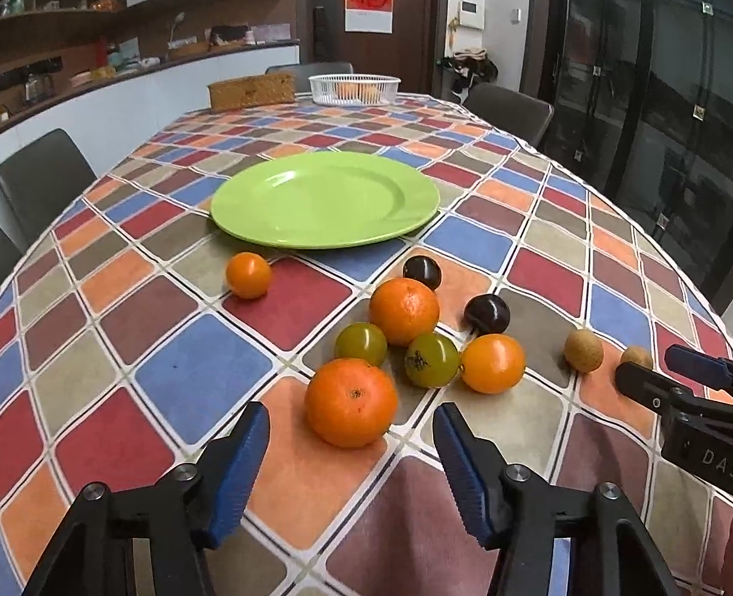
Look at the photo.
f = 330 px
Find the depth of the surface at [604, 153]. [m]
Looks like 1.207m.
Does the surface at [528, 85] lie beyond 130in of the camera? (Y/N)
N
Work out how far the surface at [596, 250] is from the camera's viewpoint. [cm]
The camera is 30.4cm from the surface at [596, 250].
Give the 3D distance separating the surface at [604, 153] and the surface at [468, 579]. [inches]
70.1in
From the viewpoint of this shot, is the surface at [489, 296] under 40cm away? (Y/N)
Y
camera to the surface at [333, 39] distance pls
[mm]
I'd say 1807mm.
